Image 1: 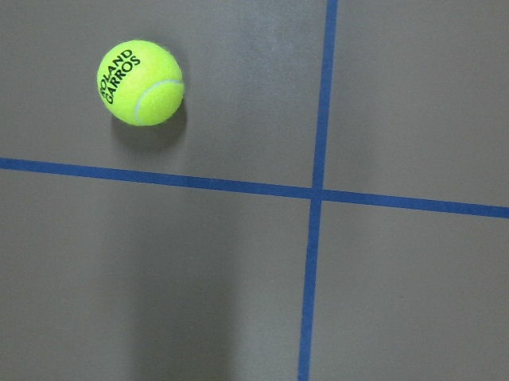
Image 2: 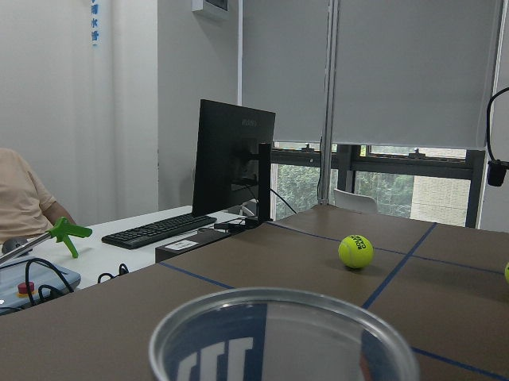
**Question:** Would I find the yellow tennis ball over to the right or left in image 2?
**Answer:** right

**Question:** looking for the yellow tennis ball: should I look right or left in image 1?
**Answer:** left

